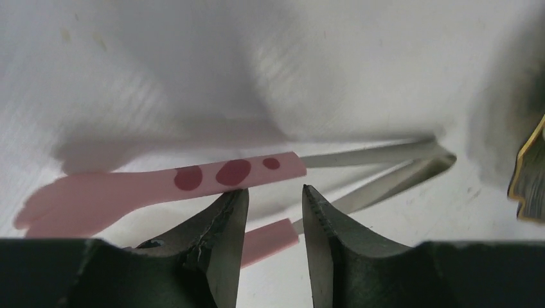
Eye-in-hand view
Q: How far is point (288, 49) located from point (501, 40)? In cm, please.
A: approximately 12.7 centimeters
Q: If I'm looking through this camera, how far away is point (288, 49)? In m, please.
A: approximately 0.126 meters
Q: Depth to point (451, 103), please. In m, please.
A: approximately 0.175 meters
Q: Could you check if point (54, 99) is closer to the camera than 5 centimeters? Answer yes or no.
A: no
